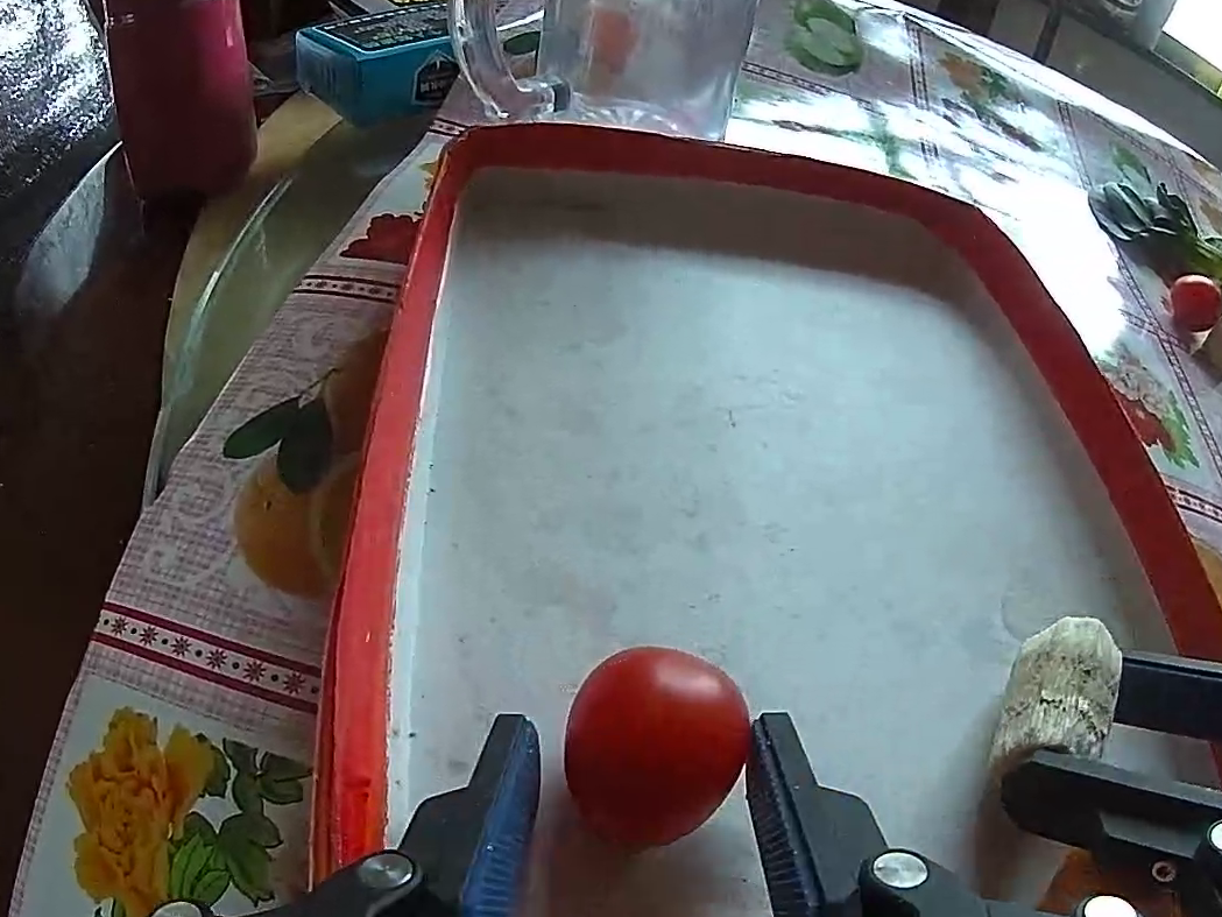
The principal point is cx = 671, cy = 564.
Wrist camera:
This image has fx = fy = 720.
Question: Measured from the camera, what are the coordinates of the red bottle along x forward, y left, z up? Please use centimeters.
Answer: (19.5, 21.1, 22.6)

